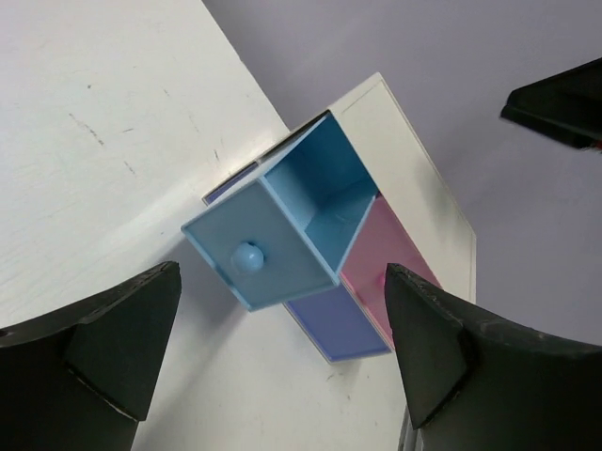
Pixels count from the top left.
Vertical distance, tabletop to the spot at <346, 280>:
3.2 inches.
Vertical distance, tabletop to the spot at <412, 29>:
7.6 inches.
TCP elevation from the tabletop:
6.6 inches.
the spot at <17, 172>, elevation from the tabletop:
0.0 inches.
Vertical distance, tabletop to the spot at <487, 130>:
8.4 inches.
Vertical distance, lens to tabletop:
10.4 inches.
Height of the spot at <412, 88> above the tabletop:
6.2 inches.
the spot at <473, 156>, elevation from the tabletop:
7.2 inches.
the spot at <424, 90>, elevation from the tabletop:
6.7 inches.
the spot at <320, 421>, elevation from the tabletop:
0.0 inches.
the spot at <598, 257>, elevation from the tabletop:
10.2 inches.
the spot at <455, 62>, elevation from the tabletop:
8.6 inches.
